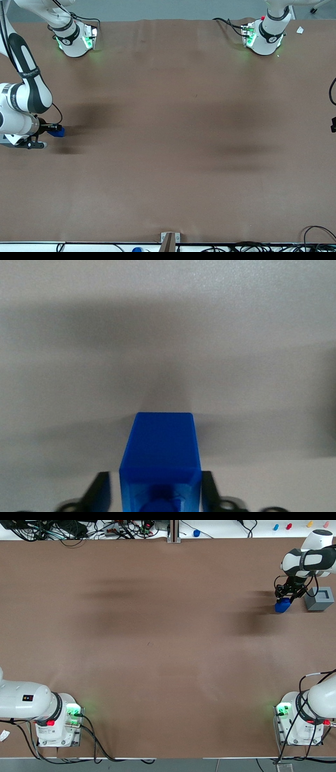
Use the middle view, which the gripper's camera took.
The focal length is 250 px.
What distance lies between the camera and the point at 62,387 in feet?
0.620

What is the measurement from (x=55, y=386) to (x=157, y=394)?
0.077 m

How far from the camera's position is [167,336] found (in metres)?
0.174

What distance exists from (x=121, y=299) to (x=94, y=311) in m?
0.021

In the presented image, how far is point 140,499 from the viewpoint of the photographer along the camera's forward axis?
0.433ft

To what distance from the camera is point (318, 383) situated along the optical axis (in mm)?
185

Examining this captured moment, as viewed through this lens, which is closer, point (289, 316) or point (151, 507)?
point (151, 507)

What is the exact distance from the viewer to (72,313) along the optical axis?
170mm

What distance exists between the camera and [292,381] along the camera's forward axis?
185mm

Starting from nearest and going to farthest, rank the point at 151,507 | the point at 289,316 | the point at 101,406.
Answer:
the point at 151,507
the point at 289,316
the point at 101,406

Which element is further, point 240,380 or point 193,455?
point 240,380

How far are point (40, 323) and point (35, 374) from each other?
0.128 feet

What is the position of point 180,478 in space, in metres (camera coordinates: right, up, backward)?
(0.006, -0.049, -0.131)

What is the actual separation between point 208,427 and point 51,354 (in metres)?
0.131

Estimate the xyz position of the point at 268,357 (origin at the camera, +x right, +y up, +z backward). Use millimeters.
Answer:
(73, 21, -178)

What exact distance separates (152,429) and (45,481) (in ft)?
0.405

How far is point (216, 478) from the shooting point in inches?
8.57

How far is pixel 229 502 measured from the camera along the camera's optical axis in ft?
0.342

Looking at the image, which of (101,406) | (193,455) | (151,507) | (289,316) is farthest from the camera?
(101,406)

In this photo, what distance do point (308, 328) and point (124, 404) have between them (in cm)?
14.4

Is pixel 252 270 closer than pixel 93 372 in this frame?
Yes

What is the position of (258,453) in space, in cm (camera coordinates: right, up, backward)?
(7.7, -5.8, -20.8)

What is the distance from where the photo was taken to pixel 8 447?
209 millimetres
